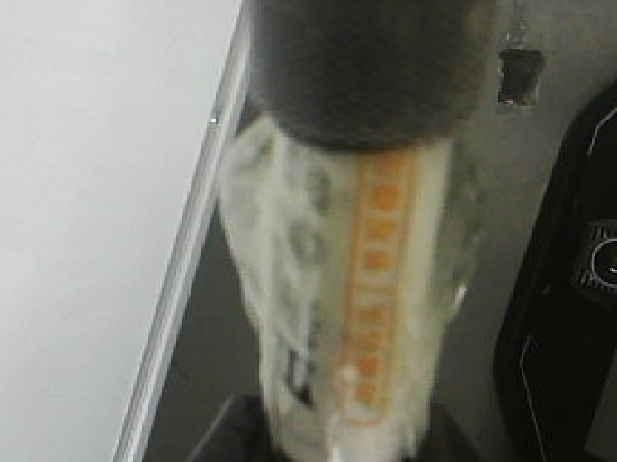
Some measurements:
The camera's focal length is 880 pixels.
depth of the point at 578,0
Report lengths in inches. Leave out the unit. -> 40.8
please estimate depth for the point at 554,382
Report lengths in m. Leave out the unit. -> 0.926
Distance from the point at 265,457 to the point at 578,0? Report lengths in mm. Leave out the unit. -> 1030
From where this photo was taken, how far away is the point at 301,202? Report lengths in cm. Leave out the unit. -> 8.3
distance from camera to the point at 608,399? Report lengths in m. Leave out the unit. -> 0.835
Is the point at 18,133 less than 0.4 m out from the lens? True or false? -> true
